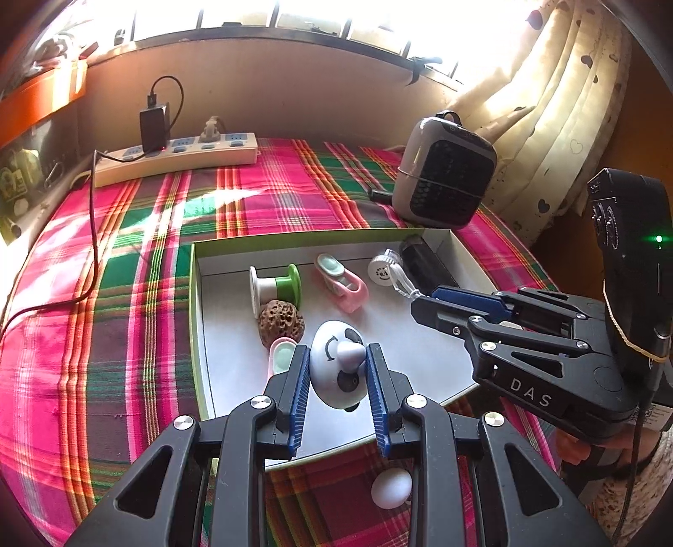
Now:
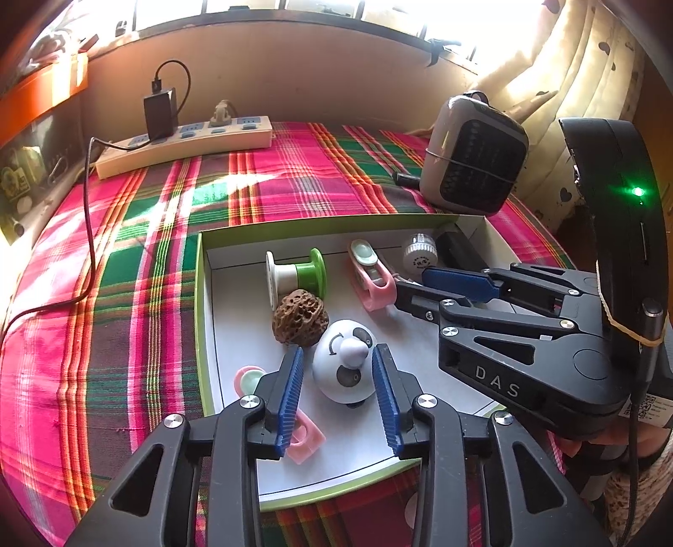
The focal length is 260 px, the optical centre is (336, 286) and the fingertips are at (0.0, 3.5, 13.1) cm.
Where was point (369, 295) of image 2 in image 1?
[345, 299]
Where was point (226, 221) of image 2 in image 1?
[214, 233]
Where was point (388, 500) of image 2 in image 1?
[359, 477]
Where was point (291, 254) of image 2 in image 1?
[273, 264]
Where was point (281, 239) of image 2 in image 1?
[264, 250]
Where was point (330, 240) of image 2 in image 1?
[308, 252]
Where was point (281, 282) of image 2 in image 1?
[262, 293]
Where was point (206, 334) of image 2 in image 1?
[198, 332]
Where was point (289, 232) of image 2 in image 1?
[271, 245]
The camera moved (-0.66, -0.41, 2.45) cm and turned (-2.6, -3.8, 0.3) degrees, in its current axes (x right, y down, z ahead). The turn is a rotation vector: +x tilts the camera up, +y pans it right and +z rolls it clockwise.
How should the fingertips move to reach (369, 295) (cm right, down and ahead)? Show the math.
In image 1: (345, 299)
Lens distortion: small
Corrected for the turn = (345, 299) rotated by (2.6, 3.8, -0.3) degrees = (362, 287)
Disparity in y = 287 - 295 = -8 px, too small to triangulate
Depth by eye ≈ 15.9 cm
Right of the camera = (x - centre x) × depth / focal length = (369 - 336) × 15.9 / 260 = 2.0 cm
Down from the camera = (y - centre y) × depth / focal length = (295 - 286) × 15.9 / 260 = 0.6 cm
Offset = (right, down, depth) - fingertips = (2.0, 0.6, 15.9) - (0.0, 3.5, 13.1) = (2.0, -2.9, 2.8) cm
Is that point where the fingertips would close? no
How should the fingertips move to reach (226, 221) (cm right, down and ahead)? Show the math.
In image 1: (214, 233)
Lens distortion: small
Corrected for the turn = (214, 233) rotated by (2.6, 3.8, -0.3) degrees = (233, 223)
Disparity in x = 233 - 226 = 7 px, too small to triangulate
Depth by eye ≈ 19.6 cm
Right of the camera ≈ -9.1 cm
Down from the camera ≈ -5.4 cm
Offset = (right, down, depth) - fingertips = (-9.1, -5.4, 19.6) - (0.0, 3.5, 13.1) = (-9.1, -8.9, 6.5) cm
Is that point where the fingertips would close? no
